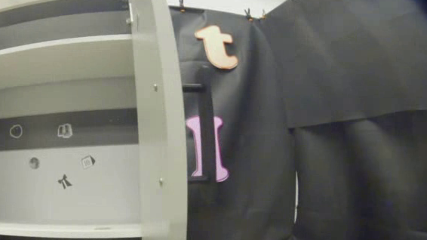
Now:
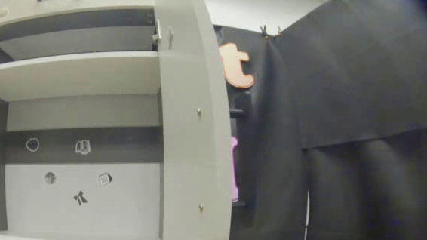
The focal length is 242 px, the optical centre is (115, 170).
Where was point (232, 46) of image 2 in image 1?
[215, 28]
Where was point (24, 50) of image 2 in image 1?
[3, 40]
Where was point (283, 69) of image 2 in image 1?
[267, 50]
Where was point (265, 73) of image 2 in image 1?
[249, 55]
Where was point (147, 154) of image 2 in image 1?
[128, 135]
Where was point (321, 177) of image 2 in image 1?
[308, 158]
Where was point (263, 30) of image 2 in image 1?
[247, 13]
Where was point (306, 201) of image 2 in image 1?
[295, 181]
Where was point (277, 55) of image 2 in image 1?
[261, 37]
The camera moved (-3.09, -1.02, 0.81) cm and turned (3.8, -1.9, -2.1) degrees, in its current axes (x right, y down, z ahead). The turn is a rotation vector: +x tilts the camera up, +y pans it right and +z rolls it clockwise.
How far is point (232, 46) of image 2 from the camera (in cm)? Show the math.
In image 1: (215, 28)
Lens distortion: too large to triangulate
Depth by eye ~ 96.3 cm
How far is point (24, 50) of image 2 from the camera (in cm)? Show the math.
In image 1: (3, 40)
Lens distortion: too large to triangulate
Depth by eye ~ 62.8 cm
